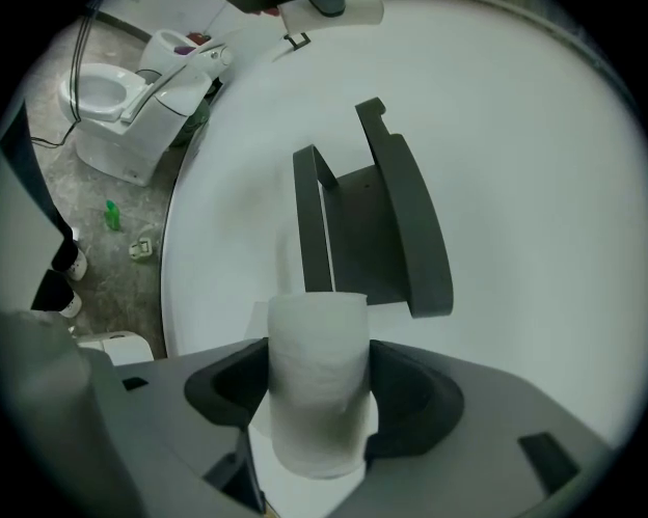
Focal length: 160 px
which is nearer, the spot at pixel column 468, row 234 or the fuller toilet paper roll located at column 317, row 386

The fuller toilet paper roll located at column 317, row 386

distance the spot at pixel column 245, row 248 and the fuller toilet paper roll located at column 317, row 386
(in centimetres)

27.4 cm

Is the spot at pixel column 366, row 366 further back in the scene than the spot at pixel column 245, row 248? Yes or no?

No

